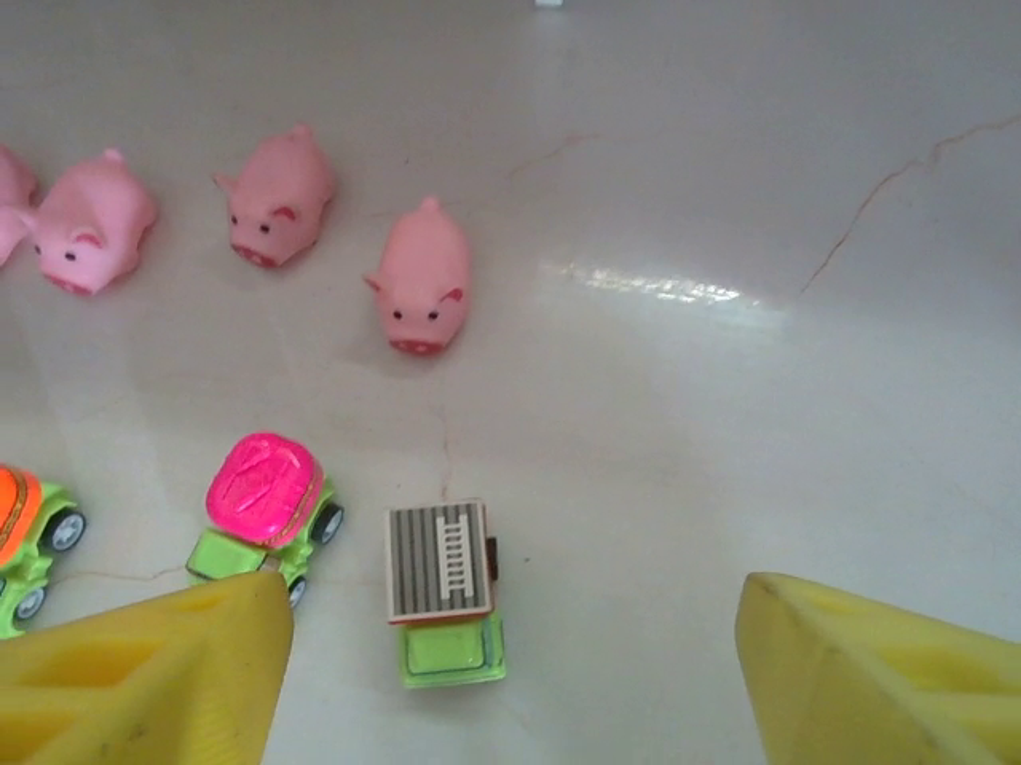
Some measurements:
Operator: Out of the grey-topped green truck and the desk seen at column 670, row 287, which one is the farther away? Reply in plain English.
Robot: Between the grey-topped green truck and the desk, the one lying at greater depth is the desk.
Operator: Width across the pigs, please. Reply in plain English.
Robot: Edge to edge, the pigs span 3 cm.
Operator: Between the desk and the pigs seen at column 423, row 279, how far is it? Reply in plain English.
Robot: The distance separating the pigs and the desk is roughly 9 cm.
